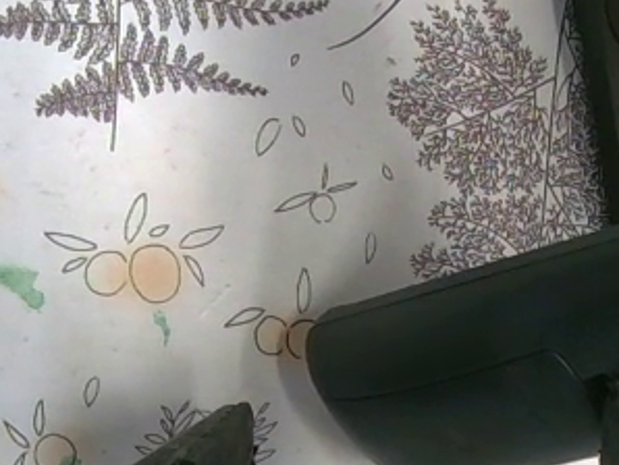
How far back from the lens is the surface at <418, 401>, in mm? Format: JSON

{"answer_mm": 153}

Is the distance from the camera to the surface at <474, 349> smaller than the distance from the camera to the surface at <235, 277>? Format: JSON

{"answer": true}

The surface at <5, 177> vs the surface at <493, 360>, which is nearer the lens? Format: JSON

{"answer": "surface at <493, 360>"}

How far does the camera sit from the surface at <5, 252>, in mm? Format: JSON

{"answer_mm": 177}

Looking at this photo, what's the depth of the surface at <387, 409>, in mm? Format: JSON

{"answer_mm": 158}

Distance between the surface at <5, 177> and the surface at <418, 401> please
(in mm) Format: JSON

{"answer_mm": 96}

